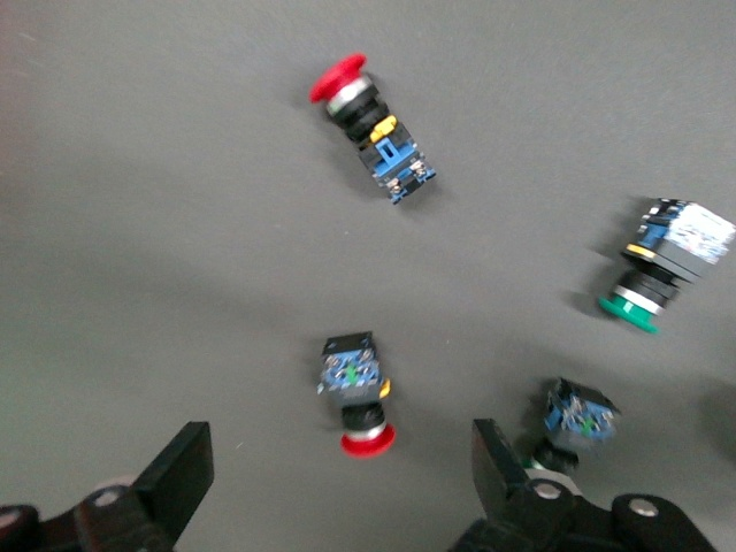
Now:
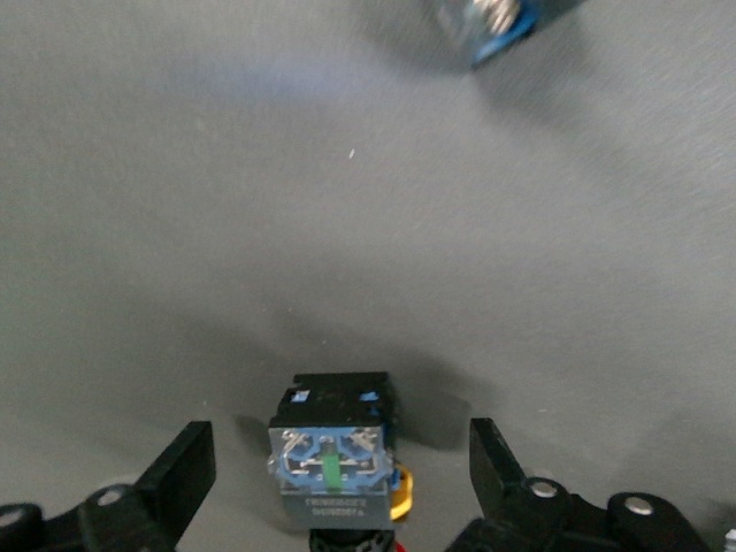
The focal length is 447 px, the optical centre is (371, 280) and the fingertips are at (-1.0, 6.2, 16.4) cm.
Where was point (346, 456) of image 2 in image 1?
[358, 365]
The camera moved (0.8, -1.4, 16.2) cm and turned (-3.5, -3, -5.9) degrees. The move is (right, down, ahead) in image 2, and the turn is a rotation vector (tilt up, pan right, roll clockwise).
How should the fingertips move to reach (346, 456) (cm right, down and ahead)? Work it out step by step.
Same point in image 1: (358, 365)
Lens distortion: small
Corrected for the turn = (358, 365) rotated by (3.5, 3, 5.9) degrees = (374, 336)
Shift in y = 336 - 456 = -120 px
Pixels from centre = 336 - 280 = 56 px
Depth = (focal length × move down - pixels from centre × move ahead) / shift = (447 × (-1.4) - 56 × 16.2) / (-120) = (-625.8 - 907.2) / (-120) = -1533 / (-120) = 12.8 cm
Right of the camera = (x - centre x) × depth / focal length = (346 - 371) × 12.8 / 447 = -0.7 cm
Down from the camera = (y - centre y) × depth / focal length = (456 - 280) × 12.8 / 447 = 5.0 cm
Offset = (right, down, depth) - fingertips = (-0.7, 5.0, 12.8) - (-1.0, 6.2, 16.4) = (0.3, -1.2, -3.6) cm
Is that point where the fingertips would close? maybe
